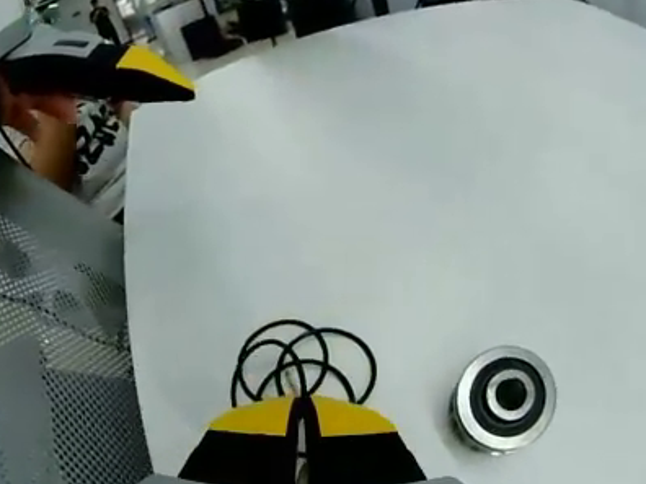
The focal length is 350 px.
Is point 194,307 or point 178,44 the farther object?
point 178,44

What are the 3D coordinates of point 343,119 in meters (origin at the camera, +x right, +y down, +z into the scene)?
(0.018, -0.103, 0.279)

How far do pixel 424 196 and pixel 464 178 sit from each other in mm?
32

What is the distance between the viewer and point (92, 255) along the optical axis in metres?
0.217

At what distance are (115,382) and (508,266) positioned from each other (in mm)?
231

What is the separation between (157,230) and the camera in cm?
23.1

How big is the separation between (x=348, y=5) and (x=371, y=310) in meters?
1.945

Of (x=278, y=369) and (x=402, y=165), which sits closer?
(x=278, y=369)

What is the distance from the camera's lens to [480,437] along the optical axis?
0.099 metres

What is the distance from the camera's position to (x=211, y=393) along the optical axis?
14.7 centimetres

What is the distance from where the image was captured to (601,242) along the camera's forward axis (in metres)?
0.155

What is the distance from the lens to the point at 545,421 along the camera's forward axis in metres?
0.096

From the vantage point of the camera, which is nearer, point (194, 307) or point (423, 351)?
point (423, 351)

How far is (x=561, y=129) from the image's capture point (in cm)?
22.5

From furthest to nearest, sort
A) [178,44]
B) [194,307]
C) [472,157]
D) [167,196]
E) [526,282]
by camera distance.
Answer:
[178,44] → [167,196] → [472,157] → [194,307] → [526,282]

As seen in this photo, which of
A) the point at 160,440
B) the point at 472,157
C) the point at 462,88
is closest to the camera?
the point at 160,440

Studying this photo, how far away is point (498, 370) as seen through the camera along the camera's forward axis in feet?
0.368

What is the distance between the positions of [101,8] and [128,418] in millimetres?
5161

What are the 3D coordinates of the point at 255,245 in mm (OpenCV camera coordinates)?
(-40, 2, 204)

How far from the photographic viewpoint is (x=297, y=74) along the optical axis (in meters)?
0.370

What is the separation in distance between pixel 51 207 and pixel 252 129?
0.616ft

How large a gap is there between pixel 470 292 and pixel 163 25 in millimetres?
3623

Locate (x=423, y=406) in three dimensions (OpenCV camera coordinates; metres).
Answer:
(0.042, 0.068, 0.128)
